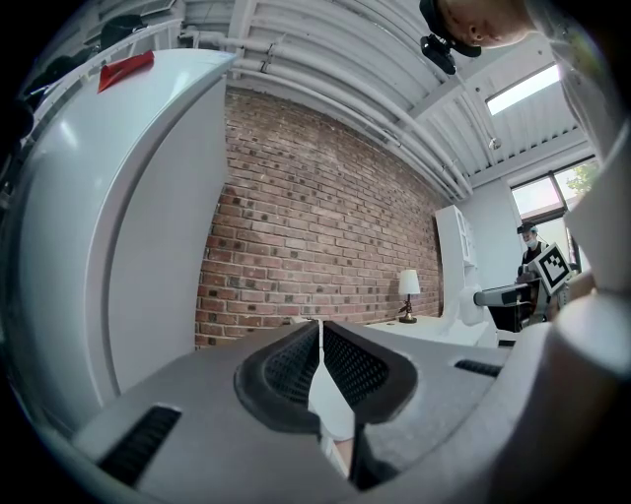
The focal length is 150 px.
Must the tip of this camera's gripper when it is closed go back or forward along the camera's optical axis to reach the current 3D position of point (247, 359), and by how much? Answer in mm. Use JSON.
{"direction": "back", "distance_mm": 57}

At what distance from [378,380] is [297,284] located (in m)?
0.726

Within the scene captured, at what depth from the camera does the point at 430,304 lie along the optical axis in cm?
126.2

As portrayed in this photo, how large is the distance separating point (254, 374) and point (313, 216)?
858mm

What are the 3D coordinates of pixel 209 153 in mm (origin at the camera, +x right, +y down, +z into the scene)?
(-335, -302, 354)

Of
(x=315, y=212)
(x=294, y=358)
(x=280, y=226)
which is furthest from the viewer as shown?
(x=315, y=212)

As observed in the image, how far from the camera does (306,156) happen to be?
0.925 m

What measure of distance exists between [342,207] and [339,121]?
0.999 m

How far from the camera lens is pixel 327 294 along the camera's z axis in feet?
2.676

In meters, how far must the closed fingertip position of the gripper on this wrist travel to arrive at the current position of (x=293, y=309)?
0.674

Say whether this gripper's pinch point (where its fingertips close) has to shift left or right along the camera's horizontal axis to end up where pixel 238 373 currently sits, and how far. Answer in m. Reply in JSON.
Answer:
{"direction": "left", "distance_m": 0.038}

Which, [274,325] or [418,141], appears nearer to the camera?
[274,325]

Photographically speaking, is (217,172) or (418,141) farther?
(418,141)

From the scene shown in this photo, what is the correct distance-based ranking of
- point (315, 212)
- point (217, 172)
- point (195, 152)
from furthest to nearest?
point (315, 212) > point (217, 172) > point (195, 152)

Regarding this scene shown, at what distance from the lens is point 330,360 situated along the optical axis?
8.8 centimetres

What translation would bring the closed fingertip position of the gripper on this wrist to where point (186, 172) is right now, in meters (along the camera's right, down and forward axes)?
(-0.323, -0.241, 0.157)

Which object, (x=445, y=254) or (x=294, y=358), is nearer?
(x=294, y=358)

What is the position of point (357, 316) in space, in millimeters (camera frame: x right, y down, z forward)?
(251, 418, 872)

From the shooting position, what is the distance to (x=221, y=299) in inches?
23.22

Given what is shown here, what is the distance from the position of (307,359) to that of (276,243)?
70.3 cm

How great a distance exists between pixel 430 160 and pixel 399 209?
956 mm

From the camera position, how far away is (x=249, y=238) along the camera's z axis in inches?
27.29

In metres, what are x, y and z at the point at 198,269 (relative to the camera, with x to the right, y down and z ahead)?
(-0.470, 0.077, 0.498)

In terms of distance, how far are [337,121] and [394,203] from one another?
96.8 centimetres

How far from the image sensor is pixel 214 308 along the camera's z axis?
0.569 metres

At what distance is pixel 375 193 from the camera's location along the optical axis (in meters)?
1.150

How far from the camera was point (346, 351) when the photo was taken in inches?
2.91
